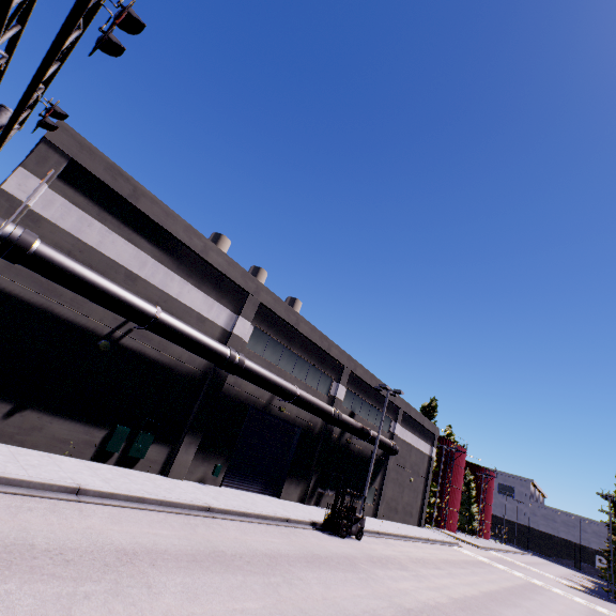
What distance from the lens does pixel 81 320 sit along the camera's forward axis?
1370cm

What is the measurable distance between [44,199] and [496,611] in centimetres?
2437

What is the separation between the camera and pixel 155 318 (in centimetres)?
1431

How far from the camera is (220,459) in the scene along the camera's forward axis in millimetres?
18618

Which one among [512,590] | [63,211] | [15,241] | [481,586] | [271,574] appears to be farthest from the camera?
[512,590]

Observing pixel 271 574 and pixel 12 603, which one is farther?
pixel 271 574

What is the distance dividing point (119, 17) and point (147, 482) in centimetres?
1460

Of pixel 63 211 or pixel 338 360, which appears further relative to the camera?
pixel 338 360

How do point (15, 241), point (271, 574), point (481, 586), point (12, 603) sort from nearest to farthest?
point (12, 603), point (271, 574), point (15, 241), point (481, 586)

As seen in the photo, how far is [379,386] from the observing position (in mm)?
29128

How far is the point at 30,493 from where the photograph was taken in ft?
29.8

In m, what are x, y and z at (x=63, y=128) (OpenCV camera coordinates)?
(-9.24, -6.79, 12.95)

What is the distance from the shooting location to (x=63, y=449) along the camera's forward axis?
13.3 metres

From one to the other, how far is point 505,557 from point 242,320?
153 ft

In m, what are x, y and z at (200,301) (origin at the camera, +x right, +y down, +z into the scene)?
(-5.51, -0.36, 17.68)

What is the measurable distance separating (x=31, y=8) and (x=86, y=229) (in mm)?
8475

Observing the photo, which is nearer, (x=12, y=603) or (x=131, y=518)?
(x=12, y=603)

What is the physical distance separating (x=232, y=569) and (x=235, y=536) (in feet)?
10.4

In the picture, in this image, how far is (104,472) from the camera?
13.0 m

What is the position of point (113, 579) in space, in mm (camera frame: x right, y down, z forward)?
(-3630, 5077, 6605)

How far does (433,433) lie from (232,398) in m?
30.9

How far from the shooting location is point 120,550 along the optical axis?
7.87 meters

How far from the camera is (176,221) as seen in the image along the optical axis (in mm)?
16398
